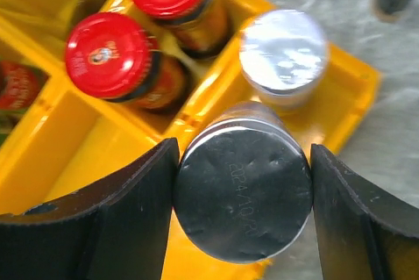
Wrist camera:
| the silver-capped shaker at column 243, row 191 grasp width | 5.5 centimeters. |
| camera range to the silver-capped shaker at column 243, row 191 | 13.1 centimeters. |
